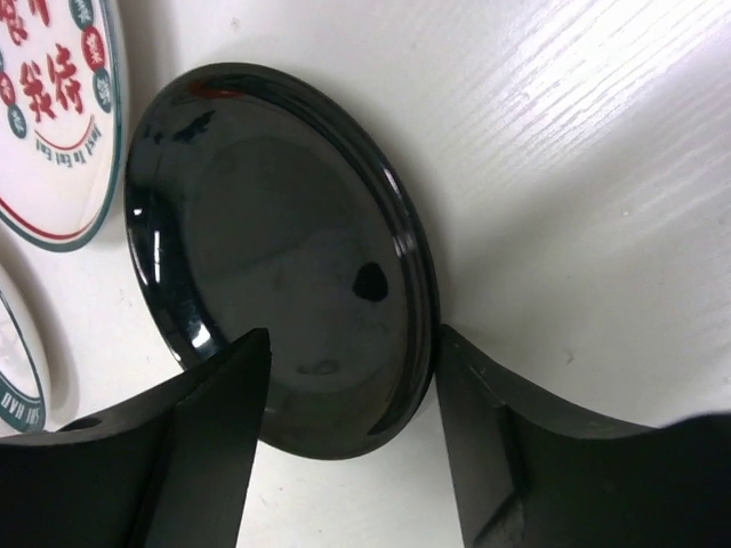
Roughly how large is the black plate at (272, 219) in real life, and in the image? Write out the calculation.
True size ≈ 14.4 cm
Opposite edges: (191, 72), (373, 448)
Size in the image = √((373 − 191)² + (448 − 72)²) = 418 px
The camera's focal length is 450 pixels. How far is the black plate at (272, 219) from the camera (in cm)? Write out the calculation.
Depth = focal length × true size / size in the image = 450 × 14.4 / 418 = 15.5 cm
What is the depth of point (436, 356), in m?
0.138
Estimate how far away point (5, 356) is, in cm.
39.6
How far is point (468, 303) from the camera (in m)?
0.141
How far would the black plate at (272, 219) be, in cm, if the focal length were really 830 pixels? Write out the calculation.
Depth = focal length × true size / size in the image = 830 × 14.4 / 418 = 28.6 cm
